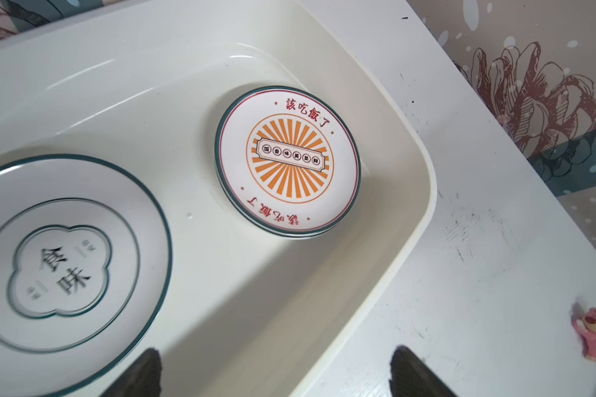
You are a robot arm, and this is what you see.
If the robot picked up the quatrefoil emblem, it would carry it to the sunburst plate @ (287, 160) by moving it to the right in the frame.
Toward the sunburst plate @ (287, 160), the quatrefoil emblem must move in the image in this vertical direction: up.
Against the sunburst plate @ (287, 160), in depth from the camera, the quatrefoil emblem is closer.
